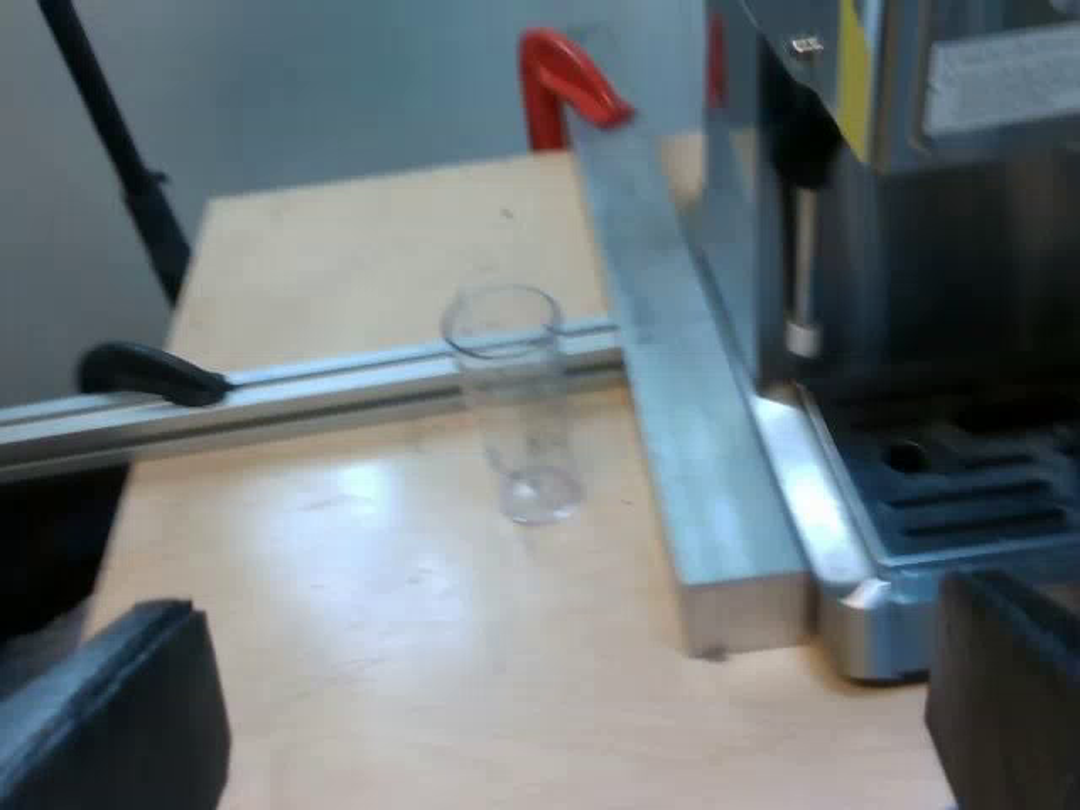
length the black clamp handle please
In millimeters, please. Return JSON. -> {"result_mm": 88}
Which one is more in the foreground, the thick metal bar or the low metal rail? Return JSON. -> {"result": "thick metal bar"}
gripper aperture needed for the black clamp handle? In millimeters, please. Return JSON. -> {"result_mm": 25}
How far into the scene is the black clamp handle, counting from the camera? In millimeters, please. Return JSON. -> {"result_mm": 564}
